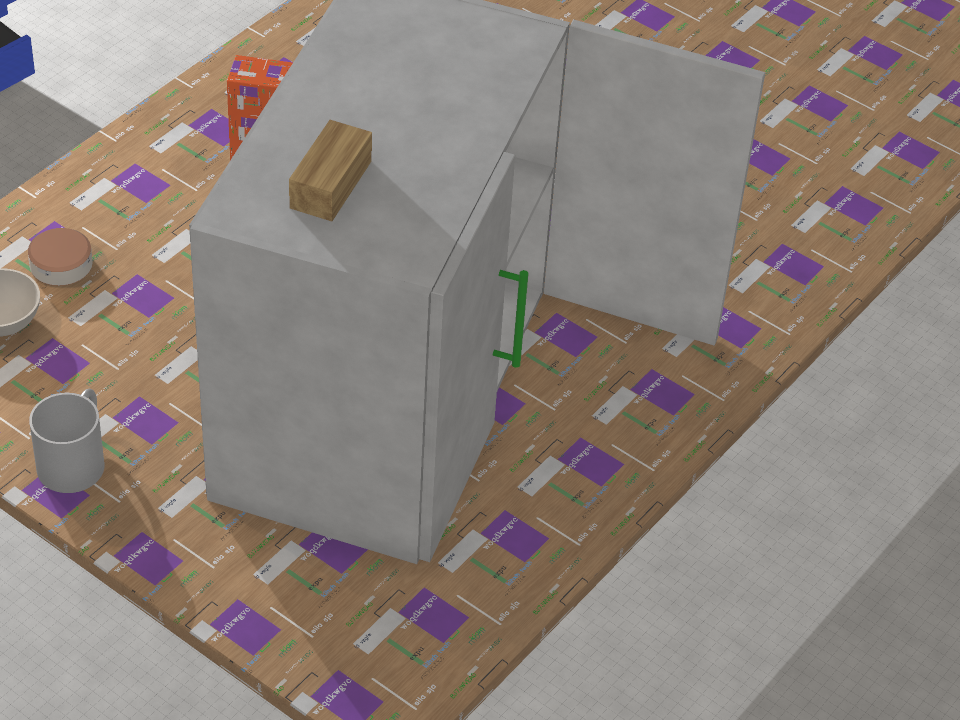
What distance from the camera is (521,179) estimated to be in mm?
2911

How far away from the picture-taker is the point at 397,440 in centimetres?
262.6

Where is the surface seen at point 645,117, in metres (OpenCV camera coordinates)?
(0.206, -0.302, 2.822)

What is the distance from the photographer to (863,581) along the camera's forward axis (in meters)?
3.587

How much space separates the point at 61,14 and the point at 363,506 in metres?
2.042

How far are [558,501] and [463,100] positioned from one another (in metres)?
0.536

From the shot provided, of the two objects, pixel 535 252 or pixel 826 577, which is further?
pixel 826 577

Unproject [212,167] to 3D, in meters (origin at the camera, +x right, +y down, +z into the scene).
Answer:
(-0.384, -0.277, 3.253)

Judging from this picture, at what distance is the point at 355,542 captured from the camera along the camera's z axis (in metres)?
2.790

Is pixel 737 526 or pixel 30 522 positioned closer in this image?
pixel 30 522

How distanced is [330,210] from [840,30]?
51.83 inches

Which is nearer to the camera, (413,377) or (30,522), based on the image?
(413,377)

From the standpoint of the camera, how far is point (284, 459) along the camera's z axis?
2.722 meters

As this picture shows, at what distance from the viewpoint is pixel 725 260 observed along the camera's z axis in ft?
9.643

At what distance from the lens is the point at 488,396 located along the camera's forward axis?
9.352 ft

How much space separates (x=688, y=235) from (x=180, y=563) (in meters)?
0.775

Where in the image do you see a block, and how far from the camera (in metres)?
(330,170), 2.501 metres

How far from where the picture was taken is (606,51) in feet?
9.097
